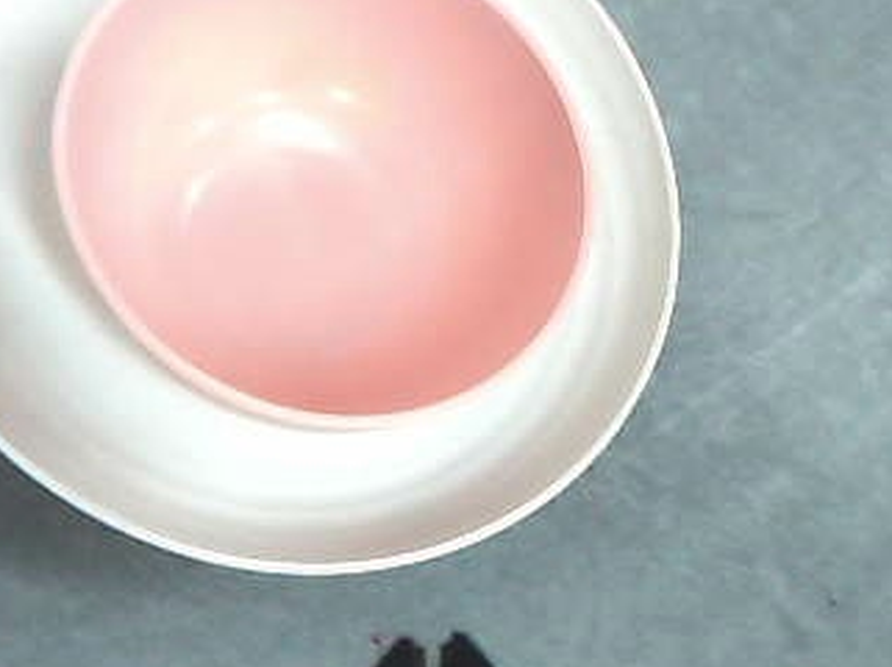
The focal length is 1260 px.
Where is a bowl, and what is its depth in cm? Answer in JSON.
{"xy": [323, 176], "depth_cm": 33.5}
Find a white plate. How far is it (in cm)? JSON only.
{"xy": [187, 473], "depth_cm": 28.7}
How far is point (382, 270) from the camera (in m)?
0.33
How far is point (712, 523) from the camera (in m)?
0.34
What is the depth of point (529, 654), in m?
0.32
